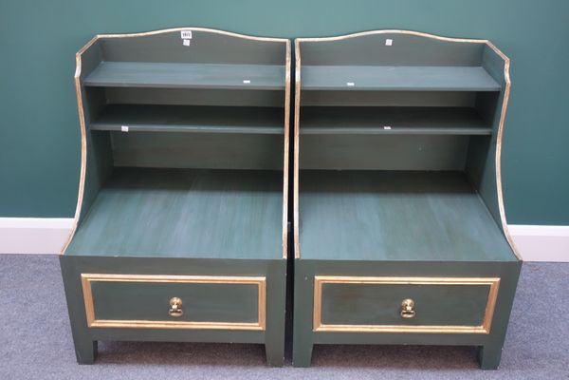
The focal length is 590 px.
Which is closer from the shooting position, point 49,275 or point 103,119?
point 103,119

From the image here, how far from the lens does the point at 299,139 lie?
1800 mm

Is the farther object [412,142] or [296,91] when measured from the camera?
[412,142]

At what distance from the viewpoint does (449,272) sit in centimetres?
152

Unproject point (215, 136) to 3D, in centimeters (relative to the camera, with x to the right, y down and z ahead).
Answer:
(-21, -17, 183)

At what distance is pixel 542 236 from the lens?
6.82 ft

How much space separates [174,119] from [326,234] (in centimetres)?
54

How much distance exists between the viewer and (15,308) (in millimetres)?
1868

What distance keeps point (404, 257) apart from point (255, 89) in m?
0.64

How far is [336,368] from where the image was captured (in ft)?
5.45

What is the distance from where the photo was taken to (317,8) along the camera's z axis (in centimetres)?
171

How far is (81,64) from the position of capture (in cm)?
156

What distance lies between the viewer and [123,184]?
178cm

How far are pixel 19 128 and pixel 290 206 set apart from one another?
91 centimetres

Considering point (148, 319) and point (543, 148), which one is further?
point (543, 148)

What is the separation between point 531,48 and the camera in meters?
1.77

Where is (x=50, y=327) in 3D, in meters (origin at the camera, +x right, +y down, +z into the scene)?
(-0.71, 0.42, 1.79)

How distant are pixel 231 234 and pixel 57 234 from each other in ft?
2.74

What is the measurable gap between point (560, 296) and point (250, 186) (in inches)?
43.3

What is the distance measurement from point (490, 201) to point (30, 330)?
141 cm

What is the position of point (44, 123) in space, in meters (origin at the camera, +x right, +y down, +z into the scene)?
(-0.77, -0.21, 1.89)
